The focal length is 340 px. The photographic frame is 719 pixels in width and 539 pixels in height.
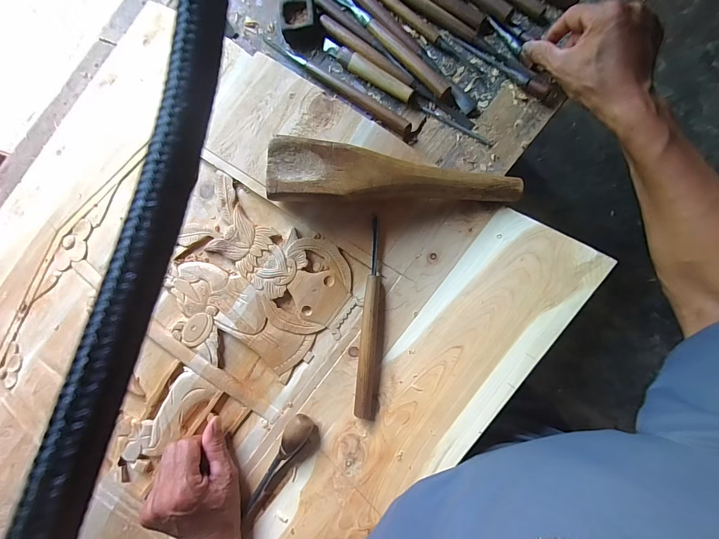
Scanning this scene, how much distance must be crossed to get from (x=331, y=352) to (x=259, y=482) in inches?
6.99

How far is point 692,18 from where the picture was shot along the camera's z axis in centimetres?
82.5

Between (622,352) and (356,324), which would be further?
(622,352)

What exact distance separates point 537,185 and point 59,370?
993 millimetres

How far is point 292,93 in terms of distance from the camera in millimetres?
392

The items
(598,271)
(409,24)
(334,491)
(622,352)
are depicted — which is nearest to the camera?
(598,271)

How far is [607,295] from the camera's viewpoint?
32.54 inches

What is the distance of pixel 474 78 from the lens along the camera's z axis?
43.3 cm

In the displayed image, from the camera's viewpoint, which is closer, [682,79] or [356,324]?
[356,324]

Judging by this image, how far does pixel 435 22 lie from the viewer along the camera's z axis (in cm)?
44.4

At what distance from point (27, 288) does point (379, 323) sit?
1.487 feet

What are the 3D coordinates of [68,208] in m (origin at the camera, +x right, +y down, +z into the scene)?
(-0.374, -0.079, 0.434)

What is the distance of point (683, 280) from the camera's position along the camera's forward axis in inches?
13.31

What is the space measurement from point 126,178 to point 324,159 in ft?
0.875

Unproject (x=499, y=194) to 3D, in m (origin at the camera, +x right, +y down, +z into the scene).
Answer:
(0.155, -0.082, 0.372)

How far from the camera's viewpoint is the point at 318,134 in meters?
0.389

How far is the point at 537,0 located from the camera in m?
0.424

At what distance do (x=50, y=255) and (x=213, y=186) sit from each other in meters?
0.238

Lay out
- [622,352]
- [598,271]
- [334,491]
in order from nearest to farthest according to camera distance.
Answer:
[598,271] → [334,491] → [622,352]

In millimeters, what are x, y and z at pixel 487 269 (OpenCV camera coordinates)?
(145, 0, 382)

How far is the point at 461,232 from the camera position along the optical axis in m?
0.396

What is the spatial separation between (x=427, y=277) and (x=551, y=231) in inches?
5.63

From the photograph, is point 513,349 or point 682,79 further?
point 682,79
